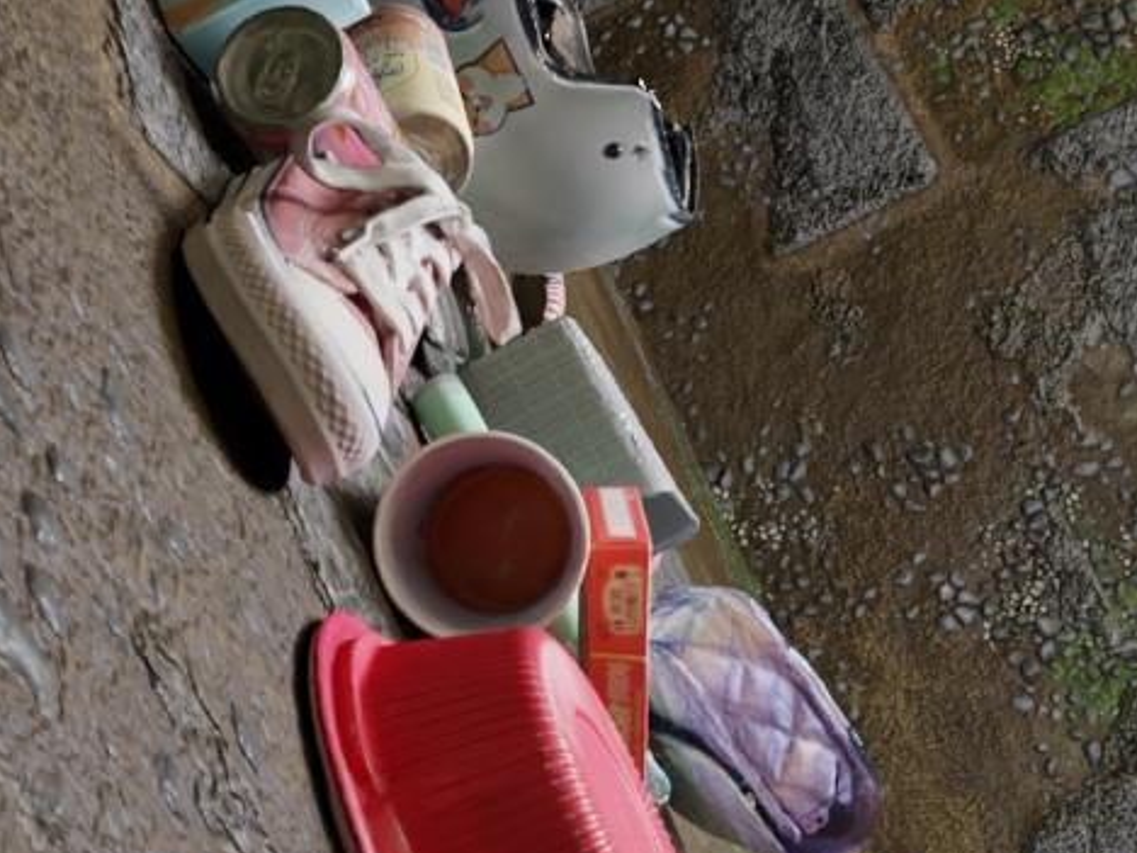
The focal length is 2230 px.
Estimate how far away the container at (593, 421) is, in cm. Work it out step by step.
Edge pixels: (527, 330), (661, 552)
Real size ≈ 13.3 cm
Apparent size = √((661 - 527)² + (552 - 330)²) = 259 px
Depth = focal length · real size / apparent size = 2230 · 13.3 / 259 = 114.5 cm
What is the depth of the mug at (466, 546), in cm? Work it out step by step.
Edge pixels: (372, 533), (586, 533)
Real size ≈ 8.2 cm
Apparent size = 586 - 372 = 214 px
Depth = focal length · real size / apparent size = 2230 · 8.2 / 214 = 85.4 cm
